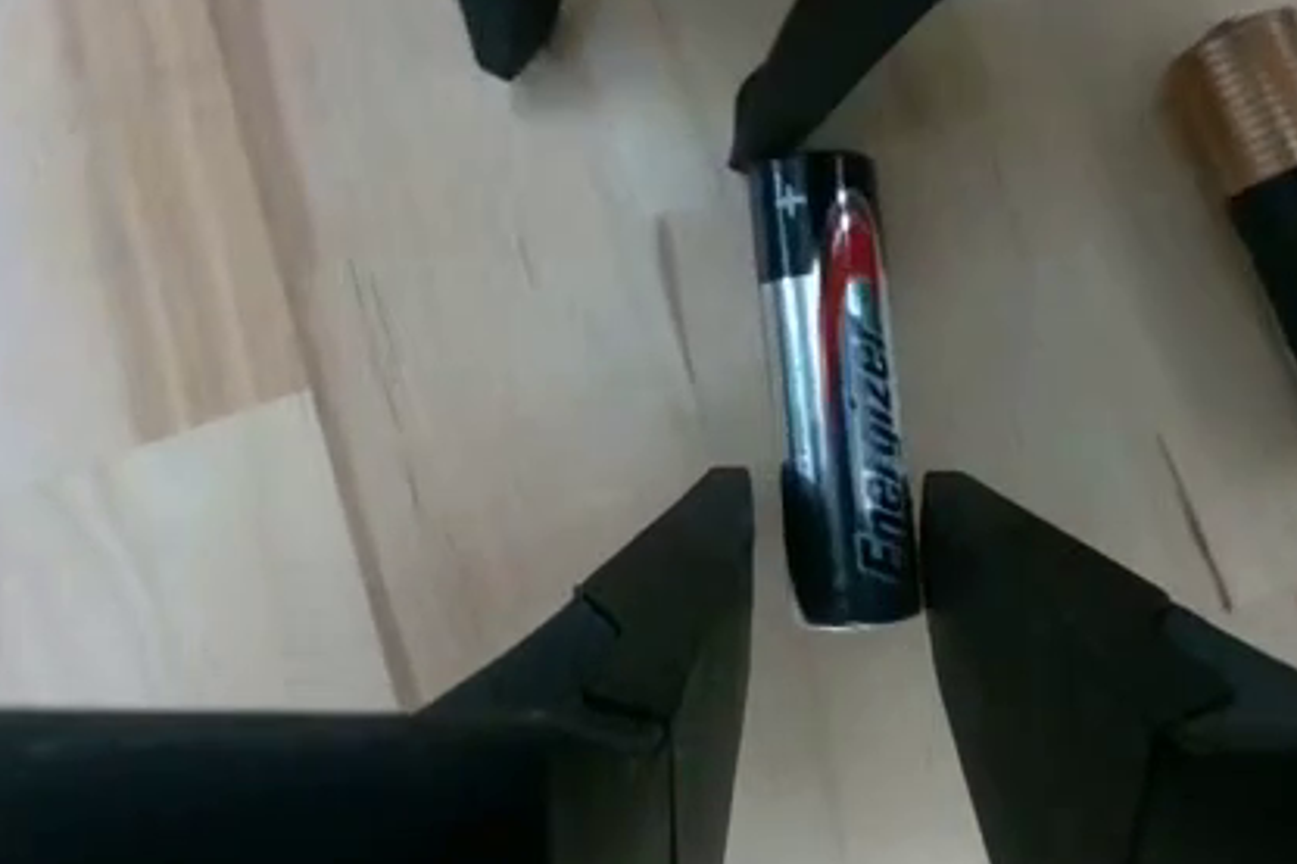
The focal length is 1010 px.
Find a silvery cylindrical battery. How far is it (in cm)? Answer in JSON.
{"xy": [818, 244], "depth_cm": 10.4}
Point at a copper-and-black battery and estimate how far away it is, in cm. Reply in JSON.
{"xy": [1264, 120], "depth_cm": 10.5}
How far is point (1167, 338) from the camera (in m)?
0.113
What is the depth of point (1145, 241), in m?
0.114
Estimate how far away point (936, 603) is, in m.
0.094
